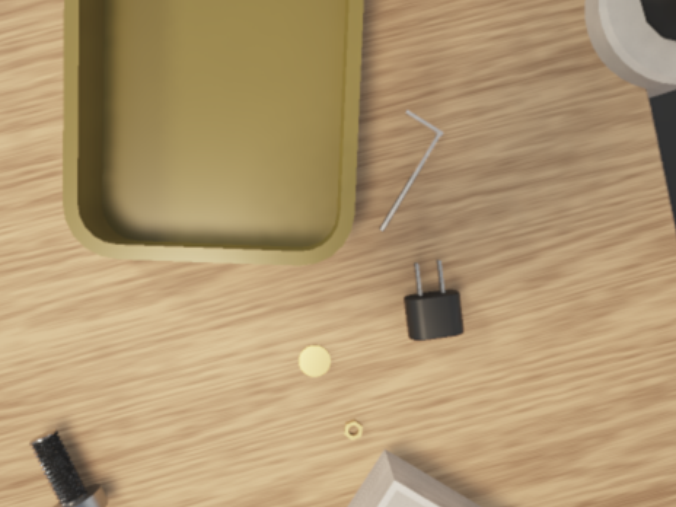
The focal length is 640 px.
The camera sees the coin at [315, 360] at a depth of 36.5 cm.
From the viewpoint of this photo, the nut at [353, 434] is 36.8 cm away.
Along the camera's viewing axis, the hex key at [417, 169] is 36.0 cm out.
The distance from the camera to the charger at [433, 311] comes out to 34.7 cm.
In the real scene, the tray at [211, 118] and the nut at [353, 434] are separated by 19.5 cm, point to point.
The direct distance between the bolt at [67, 485] and the charger at [433, 311] works out to 21.9 cm.
The picture puts the bolt at [67, 485] at a depth of 34.6 cm.
